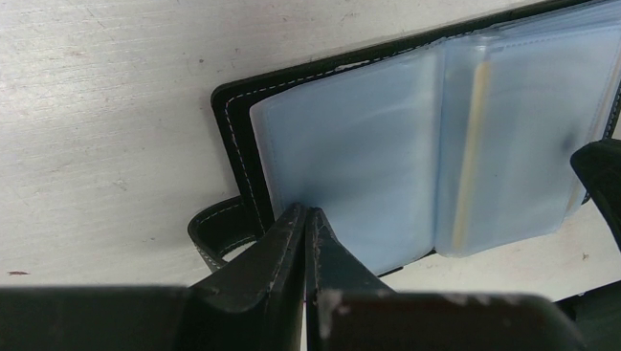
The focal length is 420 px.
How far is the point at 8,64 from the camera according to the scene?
0.345 feet

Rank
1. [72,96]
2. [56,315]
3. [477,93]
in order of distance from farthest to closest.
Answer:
1. [477,93]
2. [72,96]
3. [56,315]

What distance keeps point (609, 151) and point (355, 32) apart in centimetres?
9.7

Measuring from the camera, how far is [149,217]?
0.14m

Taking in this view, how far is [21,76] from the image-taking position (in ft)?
0.35

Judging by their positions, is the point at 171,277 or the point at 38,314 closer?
the point at 38,314

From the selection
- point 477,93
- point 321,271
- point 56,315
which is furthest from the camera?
point 477,93

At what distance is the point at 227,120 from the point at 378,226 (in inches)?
2.98

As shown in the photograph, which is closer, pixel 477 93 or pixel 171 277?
pixel 477 93

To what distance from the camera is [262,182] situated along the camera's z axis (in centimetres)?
13.8

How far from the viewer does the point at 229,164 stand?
0.14m

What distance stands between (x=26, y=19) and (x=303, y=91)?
7.3cm

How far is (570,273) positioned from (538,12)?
0.17 m

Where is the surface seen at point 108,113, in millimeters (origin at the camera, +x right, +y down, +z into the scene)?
(-58, -18, 119)

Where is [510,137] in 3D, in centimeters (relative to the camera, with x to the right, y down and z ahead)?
(7.4, -1.4, 15.1)

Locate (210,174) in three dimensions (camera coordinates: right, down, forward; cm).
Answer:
(-3.3, 0.0, 13.9)

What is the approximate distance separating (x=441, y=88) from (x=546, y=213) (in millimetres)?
89

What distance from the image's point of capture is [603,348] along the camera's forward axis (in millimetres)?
316

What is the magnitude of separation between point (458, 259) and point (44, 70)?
18.6 cm

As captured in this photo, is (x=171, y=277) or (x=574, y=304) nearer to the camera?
(x=171, y=277)

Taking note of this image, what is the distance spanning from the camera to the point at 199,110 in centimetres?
12.6

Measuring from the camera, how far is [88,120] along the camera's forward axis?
0.12 metres

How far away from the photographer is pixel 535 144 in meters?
0.16
